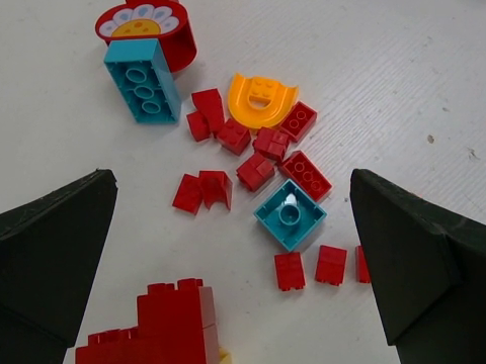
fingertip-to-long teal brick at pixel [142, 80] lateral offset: 0.060 m to the left.
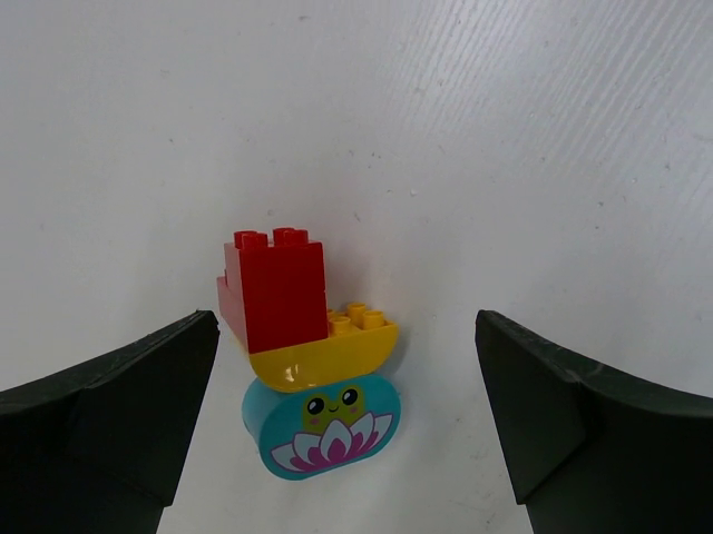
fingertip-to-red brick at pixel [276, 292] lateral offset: 0.024 m to the left.
